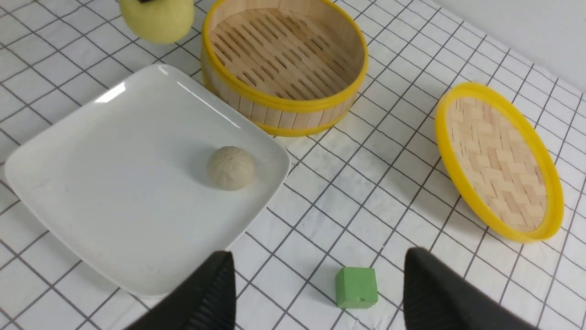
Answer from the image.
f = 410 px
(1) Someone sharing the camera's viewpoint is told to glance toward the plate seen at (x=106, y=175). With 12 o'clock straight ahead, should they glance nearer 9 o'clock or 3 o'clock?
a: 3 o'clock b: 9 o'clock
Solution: b
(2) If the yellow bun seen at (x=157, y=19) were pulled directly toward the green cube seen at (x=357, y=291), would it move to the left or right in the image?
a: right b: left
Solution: a
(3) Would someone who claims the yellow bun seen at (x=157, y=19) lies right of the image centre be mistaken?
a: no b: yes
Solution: b
